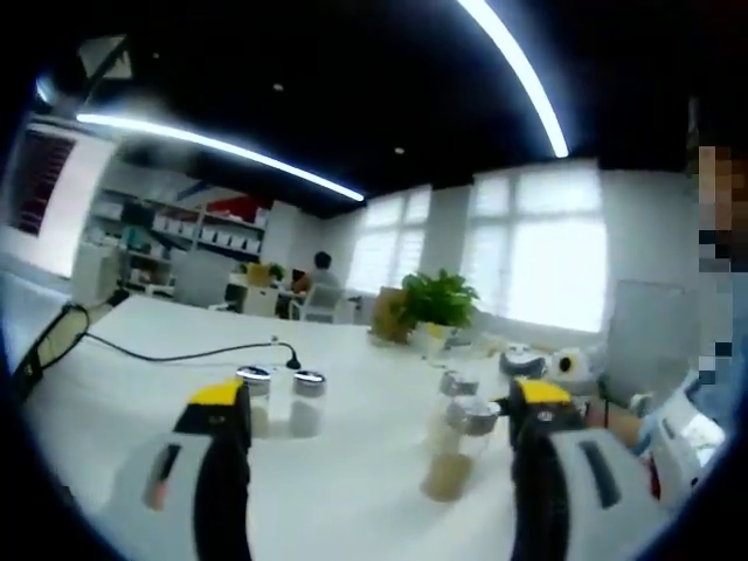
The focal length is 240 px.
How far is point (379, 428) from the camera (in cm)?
34.4
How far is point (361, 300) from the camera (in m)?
3.966
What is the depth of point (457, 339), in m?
1.276
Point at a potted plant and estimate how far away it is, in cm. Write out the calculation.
Position in the image: (435, 309)
Edge pixels: (407, 326), (463, 277)
Apparent span = √((463 − 407)² + (326 − 277)²) = 74 px
Real span ≈ 33.0 cm
Distance from the camera = focal length × real span ÷ apparent span = 240 × 33.0 ÷ 74 = 107.0 cm
